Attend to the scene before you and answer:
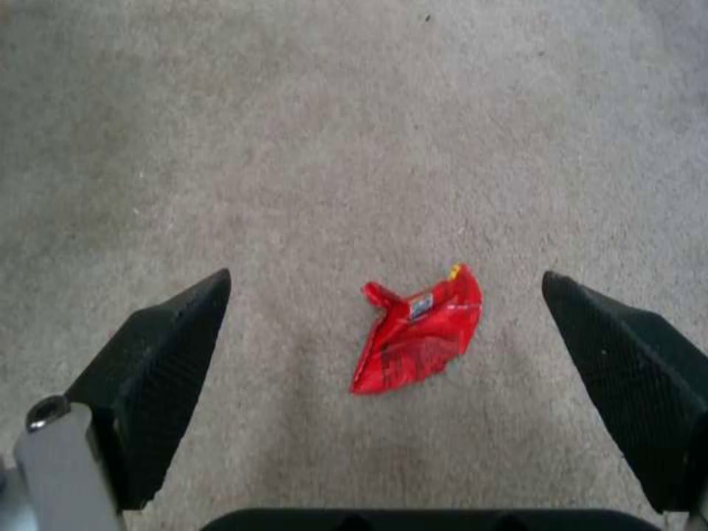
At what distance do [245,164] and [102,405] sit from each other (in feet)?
0.59

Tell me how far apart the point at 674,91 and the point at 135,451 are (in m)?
0.39

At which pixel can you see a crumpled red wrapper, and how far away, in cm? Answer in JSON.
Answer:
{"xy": [417, 335], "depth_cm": 18.6}

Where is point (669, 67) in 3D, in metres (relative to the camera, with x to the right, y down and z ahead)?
(0.261, -0.122, 0.293)

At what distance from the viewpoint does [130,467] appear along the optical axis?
7.1cm

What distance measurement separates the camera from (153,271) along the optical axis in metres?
0.20

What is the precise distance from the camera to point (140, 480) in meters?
0.07

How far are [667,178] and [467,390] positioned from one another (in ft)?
0.66

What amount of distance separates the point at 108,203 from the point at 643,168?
36.3 centimetres

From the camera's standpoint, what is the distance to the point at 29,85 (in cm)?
23.9

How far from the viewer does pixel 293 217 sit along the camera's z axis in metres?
0.22

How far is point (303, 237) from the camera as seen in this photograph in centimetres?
21.5

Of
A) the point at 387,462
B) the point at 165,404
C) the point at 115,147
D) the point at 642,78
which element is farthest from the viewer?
the point at 642,78

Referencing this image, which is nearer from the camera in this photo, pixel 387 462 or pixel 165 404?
pixel 165 404

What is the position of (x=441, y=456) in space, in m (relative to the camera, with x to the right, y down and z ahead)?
(0.044, 0.072, 0.176)

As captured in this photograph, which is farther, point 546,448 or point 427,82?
point 427,82

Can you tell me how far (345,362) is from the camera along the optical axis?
0.19 meters

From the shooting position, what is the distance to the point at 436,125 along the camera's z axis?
258 mm
